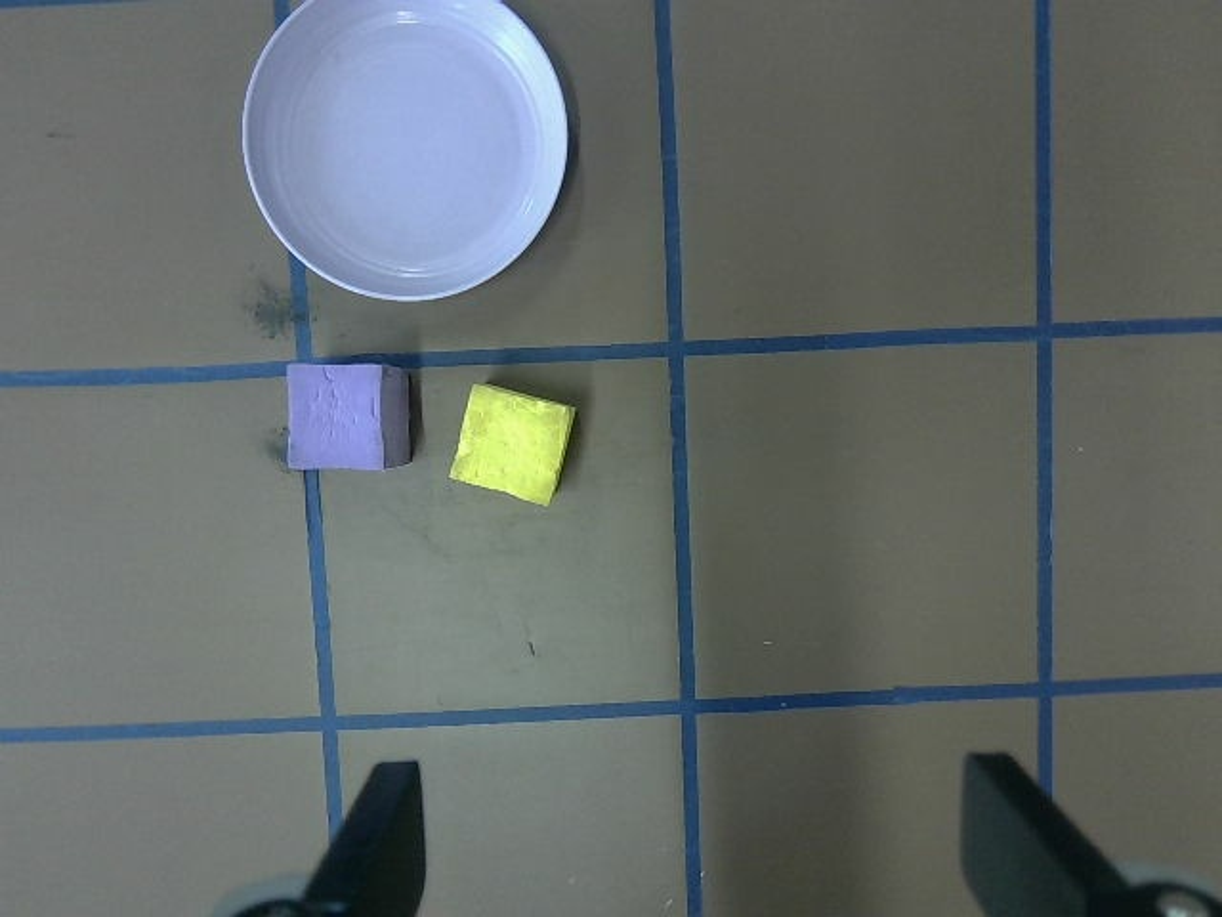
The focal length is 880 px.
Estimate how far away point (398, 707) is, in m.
0.591
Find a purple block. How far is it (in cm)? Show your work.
Pixel: (346, 409)
Edge pixels: (289, 416), (407, 416)
Size in pixels = 407 - 289 = 118 px
Actual size: about 7.1 cm
Distance = focal length * actual size / size in pixels = 880 * 7.1 / 118 = 52.9 cm
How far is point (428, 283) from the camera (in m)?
0.558
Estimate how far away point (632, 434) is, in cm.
57.9
